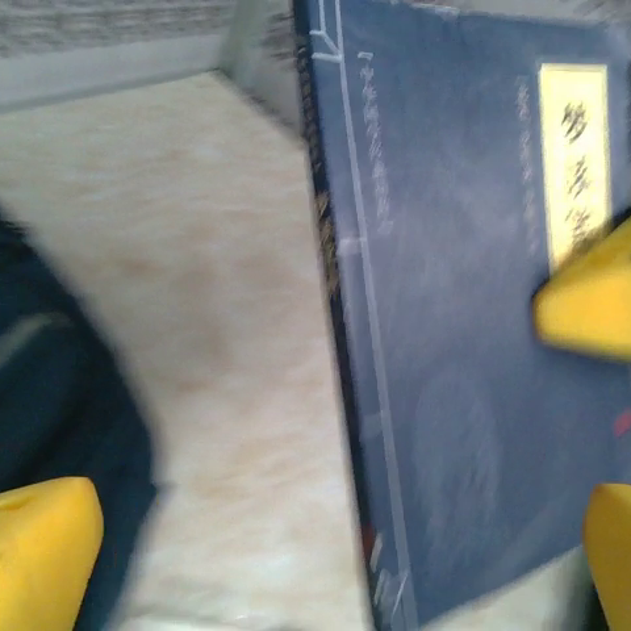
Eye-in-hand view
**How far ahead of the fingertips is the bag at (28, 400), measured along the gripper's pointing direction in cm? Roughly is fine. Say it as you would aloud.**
seventeen centimetres

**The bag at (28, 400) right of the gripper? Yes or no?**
no

